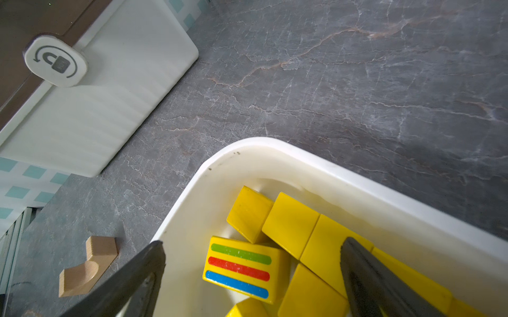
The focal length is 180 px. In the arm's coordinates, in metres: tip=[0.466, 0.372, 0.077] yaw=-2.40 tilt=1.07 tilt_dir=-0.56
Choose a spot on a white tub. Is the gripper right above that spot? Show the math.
White tub: pixel (276, 165)
Going straight down, the gripper lands at: (271, 257)
Error right in the image ≈ 0.013 m
Error up in the image ≈ 0.054 m
Image right, in the arm's axes = (cos(yaw), sin(yaw)) = (cos(-2.40), sin(-2.40)) = (-0.737, -0.675)
Image up, in the arm's axes = (-sin(yaw), cos(yaw)) = (0.675, -0.737)
Move = error right × image right + error up × image up = 0.013 × (-0.737, -0.675) + 0.054 × (0.675, -0.737) = (0.027, -0.049) m
New position = tip + move = (0.466, 0.372) + (0.027, -0.049) = (0.493, 0.323) m
Distance to move = √(0.027² + (-0.049)²) = 0.056 m
Lined up (within 0.02 m)? 0.056 ≥ 0.02, so no
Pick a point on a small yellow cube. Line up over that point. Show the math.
Small yellow cube: pixel (320, 258)
Going straight down, the gripper lands at: (271, 257)
Error right in the image ≈ 0.030 m
Error up in the image ≈ -0.001 m
Image right, in the arm's axes = (cos(yaw), sin(yaw)) = (cos(-2.40), sin(-2.40)) = (-0.737, -0.675)
Image up, in the arm's axes = (-sin(yaw), cos(yaw)) = (0.675, -0.737)
Move = error right × image right + error up × image up = 0.030 × (-0.737, -0.675) + (-0.001) × (0.675, -0.737) = (-0.023, -0.020) m
New position = tip + move = (0.466, 0.372) + (-0.023, -0.020) = (0.443, 0.352) m
Distance to move = √((-0.023)² + (-0.020)²) = 0.030 m
Lined up to begin with (within 0.02 m)? 0.030 ≥ 0.02, so no
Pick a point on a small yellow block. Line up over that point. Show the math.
Small yellow block: pixel (291, 219)
Going straight down, the gripper lands at: (271, 257)
Error right in the image ≈ 0.016 m
Error up in the image ≈ 0.022 m
Image right, in the arm's axes = (cos(yaw), sin(yaw)) = (cos(-2.40), sin(-2.40)) = (-0.737, -0.675)
Image up, in the arm's axes = (-sin(yaw), cos(yaw)) = (0.675, -0.737)
Move = error right × image right + error up × image up = 0.016 × (-0.737, -0.675) + 0.022 × (0.675, -0.737) = (0.003, -0.027) m
New position = tip + move = (0.466, 0.372) + (0.003, -0.027) = (0.469, 0.345) m
Distance to move = √(0.003² + (-0.027)²) = 0.027 m
Lined up to begin with (within 0.02 m)? 0.027 ≥ 0.02, so no
